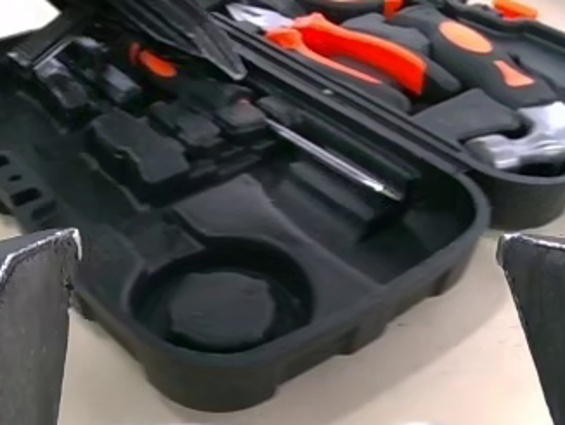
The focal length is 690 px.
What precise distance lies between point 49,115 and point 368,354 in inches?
7.25

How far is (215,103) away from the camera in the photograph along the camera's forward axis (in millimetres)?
314

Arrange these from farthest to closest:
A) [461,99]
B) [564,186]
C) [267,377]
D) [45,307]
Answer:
[461,99] > [564,186] > [267,377] > [45,307]

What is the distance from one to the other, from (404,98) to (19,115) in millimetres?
176

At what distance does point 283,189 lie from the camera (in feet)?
0.891

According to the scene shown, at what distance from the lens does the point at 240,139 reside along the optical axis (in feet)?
0.961

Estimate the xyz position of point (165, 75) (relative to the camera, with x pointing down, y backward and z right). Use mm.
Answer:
(-67, -332, -56)

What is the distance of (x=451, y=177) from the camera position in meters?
0.265

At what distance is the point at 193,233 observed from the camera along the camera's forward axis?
0.800 ft

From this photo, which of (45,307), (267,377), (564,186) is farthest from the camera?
(564,186)

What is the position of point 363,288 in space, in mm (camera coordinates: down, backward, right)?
(24, -218, 25)

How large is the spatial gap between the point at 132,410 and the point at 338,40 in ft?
0.756

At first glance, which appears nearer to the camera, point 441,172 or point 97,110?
point 441,172

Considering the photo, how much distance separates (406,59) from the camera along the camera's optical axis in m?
0.342

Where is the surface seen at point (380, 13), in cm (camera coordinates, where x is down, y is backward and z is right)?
(-11.8, -41.1, 5.8)

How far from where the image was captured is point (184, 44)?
1.077 ft

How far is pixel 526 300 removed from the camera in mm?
100

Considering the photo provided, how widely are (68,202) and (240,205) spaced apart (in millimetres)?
68

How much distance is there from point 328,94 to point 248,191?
0.078 m

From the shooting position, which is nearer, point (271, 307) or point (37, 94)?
point (271, 307)

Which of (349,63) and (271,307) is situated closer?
(271,307)

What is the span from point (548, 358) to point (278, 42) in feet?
0.955

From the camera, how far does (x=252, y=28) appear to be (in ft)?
1.213
